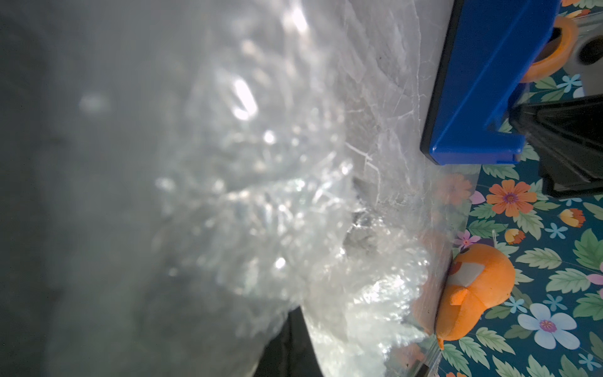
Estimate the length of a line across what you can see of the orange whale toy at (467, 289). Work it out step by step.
Real size ≈ 18.0 cm
Edge pixels: (437, 316), (506, 256)
Apparent size = √((506 - 437)² + (316 - 256)²) = 91 px
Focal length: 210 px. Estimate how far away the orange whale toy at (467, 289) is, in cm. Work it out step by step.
Distance = focal length × real size / apparent size = 210 × 18.0 / 91 = 41.5 cm
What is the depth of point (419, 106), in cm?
18.2
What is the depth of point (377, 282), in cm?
11.0
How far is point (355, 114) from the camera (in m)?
0.118
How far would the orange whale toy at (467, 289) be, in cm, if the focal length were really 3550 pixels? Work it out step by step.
Distance = focal length × real size / apparent size = 3550 × 18.0 / 91 = 702.2 cm
